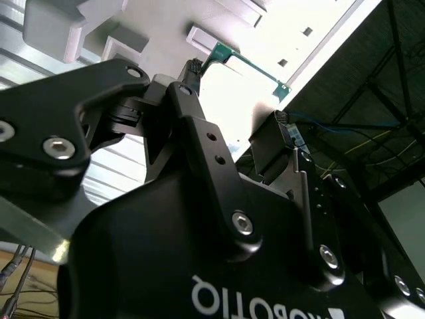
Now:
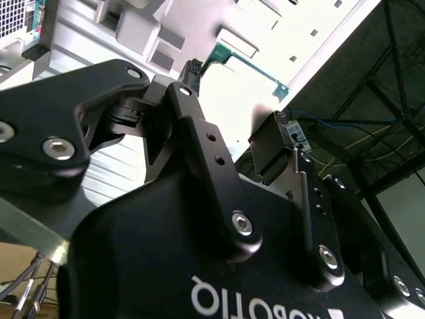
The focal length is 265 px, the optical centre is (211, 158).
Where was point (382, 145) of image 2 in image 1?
[383, 149]
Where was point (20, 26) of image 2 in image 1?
out of view
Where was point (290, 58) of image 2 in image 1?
[279, 62]
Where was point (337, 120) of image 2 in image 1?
[336, 124]
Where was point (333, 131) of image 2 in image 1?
[333, 135]
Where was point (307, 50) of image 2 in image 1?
[300, 51]
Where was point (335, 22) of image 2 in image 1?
[332, 18]
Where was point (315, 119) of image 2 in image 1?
[313, 122]
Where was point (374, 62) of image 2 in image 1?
[377, 63]
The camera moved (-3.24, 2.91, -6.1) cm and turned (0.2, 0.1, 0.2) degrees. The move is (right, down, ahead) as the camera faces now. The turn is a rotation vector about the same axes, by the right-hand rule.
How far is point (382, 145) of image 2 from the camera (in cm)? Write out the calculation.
Same point in image 1: (383, 149)
Lens distortion: small
With the camera's turn undone = (383, 149) rotated by (-0.2, -0.1, -0.2) degrees = (382, 149)
Shift in y = 149 - 145 = 4 px, too small to triangulate
Estimated depth ≈ 144.1 cm
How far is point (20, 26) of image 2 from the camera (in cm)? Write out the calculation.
Same point in image 1: out of view, so can't triangulate
Estimated depth ≈ 28.7 cm
